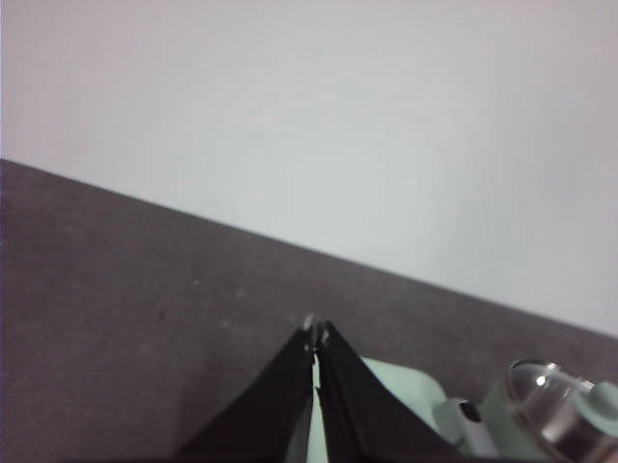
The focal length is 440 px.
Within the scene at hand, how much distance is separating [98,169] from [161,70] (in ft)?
0.634

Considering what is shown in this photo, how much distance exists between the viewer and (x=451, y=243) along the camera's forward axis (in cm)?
85.6

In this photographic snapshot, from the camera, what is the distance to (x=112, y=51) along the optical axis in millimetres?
635

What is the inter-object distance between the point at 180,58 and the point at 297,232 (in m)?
0.345

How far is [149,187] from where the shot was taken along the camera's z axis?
736 mm

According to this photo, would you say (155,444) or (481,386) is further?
(481,386)

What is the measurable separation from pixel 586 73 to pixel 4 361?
88.2 centimetres

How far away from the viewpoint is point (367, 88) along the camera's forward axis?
0.697 m

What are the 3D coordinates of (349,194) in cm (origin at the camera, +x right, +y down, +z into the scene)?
(5.8, -6.8, 78.0)

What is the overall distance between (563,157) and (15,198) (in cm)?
88.5

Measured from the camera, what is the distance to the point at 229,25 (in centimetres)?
63.6

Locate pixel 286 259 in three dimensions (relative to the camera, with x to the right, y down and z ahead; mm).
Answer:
(-52, 48, 753)

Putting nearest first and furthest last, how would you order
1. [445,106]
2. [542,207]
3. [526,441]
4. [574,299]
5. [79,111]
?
[526,441], [79,111], [445,106], [542,207], [574,299]

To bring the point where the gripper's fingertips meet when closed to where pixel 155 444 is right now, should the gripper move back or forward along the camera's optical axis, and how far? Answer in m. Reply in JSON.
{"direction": "forward", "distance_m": 0.266}

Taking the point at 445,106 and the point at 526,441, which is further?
the point at 445,106

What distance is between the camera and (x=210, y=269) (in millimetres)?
642

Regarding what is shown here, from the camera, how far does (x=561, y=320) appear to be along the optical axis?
3.207 ft

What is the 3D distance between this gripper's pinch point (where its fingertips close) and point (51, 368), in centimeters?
39.3

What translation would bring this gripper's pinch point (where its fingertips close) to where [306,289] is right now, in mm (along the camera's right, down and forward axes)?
(-16, 62, 572)

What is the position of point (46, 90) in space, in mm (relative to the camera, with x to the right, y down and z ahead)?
(-396, -209, 648)

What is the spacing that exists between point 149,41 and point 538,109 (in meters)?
0.628

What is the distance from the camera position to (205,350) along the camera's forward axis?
1.655ft

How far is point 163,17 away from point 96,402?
20.09 inches

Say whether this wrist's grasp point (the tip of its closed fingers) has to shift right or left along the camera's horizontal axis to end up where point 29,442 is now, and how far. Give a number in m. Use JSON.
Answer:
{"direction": "left", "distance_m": 0.230}

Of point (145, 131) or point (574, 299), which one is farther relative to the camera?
point (574, 299)

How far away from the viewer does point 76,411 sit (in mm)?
386

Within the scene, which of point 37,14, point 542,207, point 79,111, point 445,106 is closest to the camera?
point 37,14
